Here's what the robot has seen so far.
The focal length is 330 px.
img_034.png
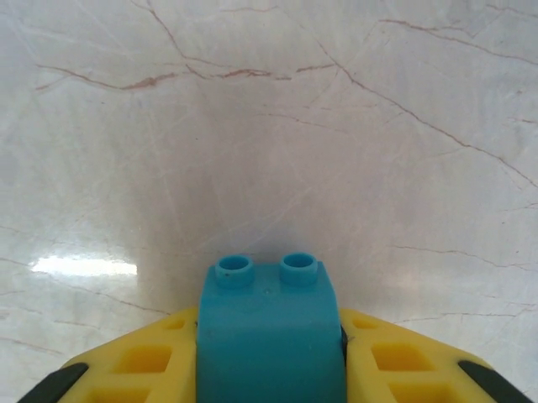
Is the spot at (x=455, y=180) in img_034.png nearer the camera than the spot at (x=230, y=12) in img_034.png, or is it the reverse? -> Comparing the spot at (x=455, y=180) in img_034.png and the spot at (x=230, y=12) in img_034.png, the smaller distance from the camera belongs to the spot at (x=230, y=12) in img_034.png.
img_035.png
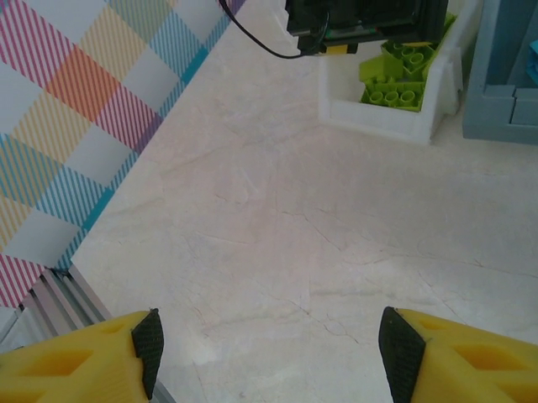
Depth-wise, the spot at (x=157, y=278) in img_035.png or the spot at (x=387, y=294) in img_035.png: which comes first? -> For the spot at (x=157, y=278) in img_035.png versus the spot at (x=387, y=294) in img_035.png, closer to the camera is the spot at (x=387, y=294) in img_035.png.
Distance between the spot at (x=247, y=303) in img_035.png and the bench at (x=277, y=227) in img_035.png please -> A string stretched from the spot at (x=247, y=303) in img_035.png to the bench at (x=277, y=227) in img_035.png would measure 0.088 m.
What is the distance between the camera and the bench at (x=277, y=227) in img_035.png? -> The image puts the bench at (x=277, y=227) in img_035.png at a depth of 0.367 m.
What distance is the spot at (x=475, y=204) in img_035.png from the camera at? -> The spot at (x=475, y=204) in img_035.png is at a depth of 0.274 m.
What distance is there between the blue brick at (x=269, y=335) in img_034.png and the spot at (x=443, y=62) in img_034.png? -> The distance of the blue brick at (x=269, y=335) in img_034.png from the spot at (x=443, y=62) in img_034.png is about 0.081 m.
